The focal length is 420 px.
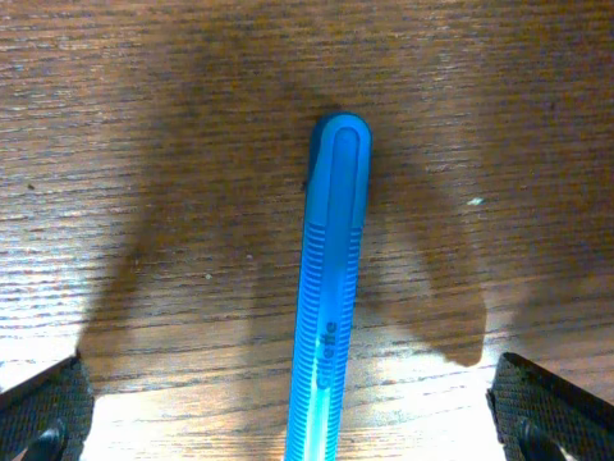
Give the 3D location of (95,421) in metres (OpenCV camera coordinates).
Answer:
(-0.052, 0.047, 0.100)

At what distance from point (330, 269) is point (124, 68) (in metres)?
0.053

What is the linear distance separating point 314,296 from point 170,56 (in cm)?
5.1

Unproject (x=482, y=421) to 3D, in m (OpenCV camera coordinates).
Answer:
(0.046, 0.050, 0.110)

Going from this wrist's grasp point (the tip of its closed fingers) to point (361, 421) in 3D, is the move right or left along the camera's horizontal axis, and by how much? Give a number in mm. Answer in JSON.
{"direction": "right", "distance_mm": 17}

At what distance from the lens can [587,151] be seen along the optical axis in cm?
8.7

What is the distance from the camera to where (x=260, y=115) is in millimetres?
79

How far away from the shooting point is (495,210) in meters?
0.090

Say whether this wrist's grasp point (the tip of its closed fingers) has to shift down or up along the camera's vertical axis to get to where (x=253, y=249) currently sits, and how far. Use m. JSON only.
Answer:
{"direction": "up", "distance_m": 0.030}

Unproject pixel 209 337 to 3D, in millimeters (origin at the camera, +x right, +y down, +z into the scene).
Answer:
(-22, 25, 95)

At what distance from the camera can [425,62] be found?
0.078 meters

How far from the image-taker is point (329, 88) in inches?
3.09

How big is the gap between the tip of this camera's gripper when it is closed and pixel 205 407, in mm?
25

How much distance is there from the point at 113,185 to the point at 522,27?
0.274 ft

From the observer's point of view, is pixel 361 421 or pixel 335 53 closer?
pixel 335 53

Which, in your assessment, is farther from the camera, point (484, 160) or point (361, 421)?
point (361, 421)

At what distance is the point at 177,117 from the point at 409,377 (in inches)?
3.15

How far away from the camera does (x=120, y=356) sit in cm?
9.5

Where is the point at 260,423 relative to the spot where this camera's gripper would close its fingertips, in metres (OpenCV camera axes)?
(-0.008, 0.015, 0.009)

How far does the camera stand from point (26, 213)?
0.082 meters

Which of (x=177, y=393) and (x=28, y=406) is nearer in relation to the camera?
(x=28, y=406)

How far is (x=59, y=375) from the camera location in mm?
82

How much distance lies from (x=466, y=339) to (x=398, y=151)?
0.162 ft

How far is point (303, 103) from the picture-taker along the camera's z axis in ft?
0.259
